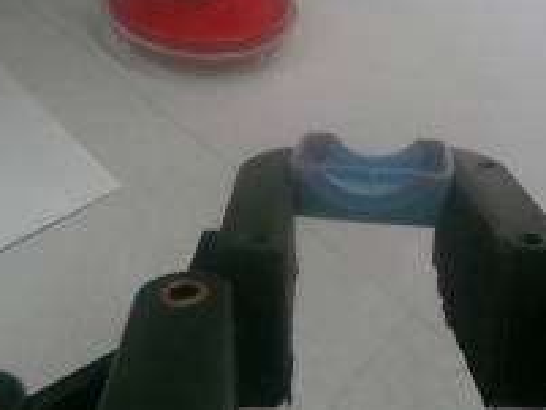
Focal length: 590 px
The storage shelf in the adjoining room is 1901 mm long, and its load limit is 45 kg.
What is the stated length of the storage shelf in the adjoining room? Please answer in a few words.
1901 mm
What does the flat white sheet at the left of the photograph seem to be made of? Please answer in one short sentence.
It seems to be made of paper.
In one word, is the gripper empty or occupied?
Occupied
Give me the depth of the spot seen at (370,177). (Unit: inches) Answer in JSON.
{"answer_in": 3.2}
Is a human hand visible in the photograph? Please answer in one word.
No
